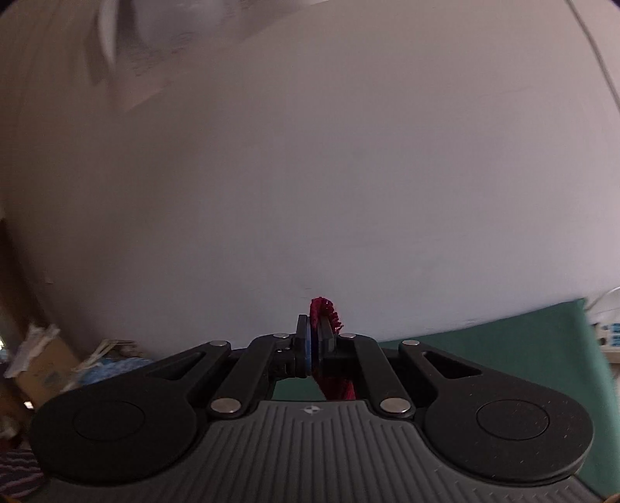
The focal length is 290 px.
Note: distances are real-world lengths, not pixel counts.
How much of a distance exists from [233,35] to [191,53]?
0.265 feet

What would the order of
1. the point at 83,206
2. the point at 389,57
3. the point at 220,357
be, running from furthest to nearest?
the point at 83,206, the point at 389,57, the point at 220,357

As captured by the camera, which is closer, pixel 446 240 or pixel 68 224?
pixel 446 240

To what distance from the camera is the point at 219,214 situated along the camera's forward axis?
1.544ft

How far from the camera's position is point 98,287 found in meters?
0.736

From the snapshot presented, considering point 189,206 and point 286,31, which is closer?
point 286,31

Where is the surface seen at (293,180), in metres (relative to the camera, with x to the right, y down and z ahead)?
(-0.032, -0.108, 0.405)

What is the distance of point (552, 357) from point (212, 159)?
1.969 feet

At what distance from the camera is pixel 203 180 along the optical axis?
0.450m

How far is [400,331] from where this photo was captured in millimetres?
461

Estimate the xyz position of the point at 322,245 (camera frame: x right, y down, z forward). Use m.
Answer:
(0.010, -0.015, 0.437)

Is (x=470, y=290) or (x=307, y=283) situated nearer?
(x=470, y=290)

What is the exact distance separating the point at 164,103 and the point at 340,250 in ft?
1.287

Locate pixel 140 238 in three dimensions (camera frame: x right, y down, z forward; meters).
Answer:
(-0.397, -0.040, 0.567)

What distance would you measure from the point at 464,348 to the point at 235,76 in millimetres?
541

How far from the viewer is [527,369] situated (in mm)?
298

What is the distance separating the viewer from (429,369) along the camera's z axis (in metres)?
0.071

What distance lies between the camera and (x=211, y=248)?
0.510 metres

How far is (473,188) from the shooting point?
329 mm

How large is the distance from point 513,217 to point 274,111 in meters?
0.361

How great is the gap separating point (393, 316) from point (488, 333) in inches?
6.48

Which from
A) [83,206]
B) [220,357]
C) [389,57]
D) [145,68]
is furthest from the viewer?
[83,206]

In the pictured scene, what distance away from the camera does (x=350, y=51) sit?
297 mm
